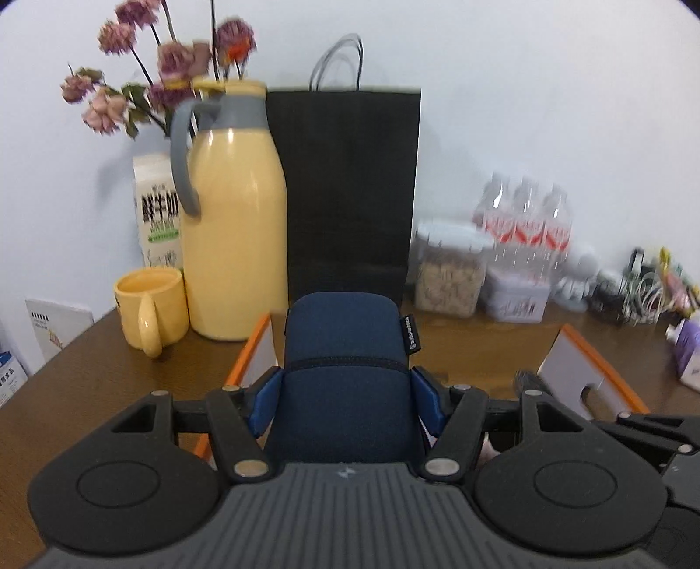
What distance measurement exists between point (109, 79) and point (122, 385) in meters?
0.685

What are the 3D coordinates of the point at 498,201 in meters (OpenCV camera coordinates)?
(0.266, -0.161, 0.518)

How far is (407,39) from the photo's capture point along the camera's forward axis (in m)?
0.436

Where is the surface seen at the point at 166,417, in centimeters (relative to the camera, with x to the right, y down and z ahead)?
(-5.0, 3.4, 7.6)

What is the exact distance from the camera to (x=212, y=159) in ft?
1.024

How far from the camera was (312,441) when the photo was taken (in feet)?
0.374

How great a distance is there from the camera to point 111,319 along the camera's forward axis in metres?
0.399

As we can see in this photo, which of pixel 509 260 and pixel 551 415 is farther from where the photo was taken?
pixel 509 260

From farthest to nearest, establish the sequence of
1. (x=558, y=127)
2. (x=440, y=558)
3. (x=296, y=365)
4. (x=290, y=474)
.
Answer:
(x=558, y=127) > (x=296, y=365) > (x=290, y=474) > (x=440, y=558)

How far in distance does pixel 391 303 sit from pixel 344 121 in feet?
1.122

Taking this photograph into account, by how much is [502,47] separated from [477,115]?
15.9cm

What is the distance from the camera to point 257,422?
0.327 ft

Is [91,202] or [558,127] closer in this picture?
[558,127]

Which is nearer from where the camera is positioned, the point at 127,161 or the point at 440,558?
the point at 440,558

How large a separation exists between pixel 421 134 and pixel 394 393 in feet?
1.649

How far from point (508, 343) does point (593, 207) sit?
44.4 centimetres

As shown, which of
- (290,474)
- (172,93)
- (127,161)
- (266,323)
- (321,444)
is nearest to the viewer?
(290,474)

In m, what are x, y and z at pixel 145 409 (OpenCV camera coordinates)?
(-0.061, 0.035, 0.080)

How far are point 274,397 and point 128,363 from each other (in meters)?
0.303

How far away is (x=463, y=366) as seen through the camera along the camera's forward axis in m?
0.333

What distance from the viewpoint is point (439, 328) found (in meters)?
0.316

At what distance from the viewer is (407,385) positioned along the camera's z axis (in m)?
0.135

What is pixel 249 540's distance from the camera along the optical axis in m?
0.039
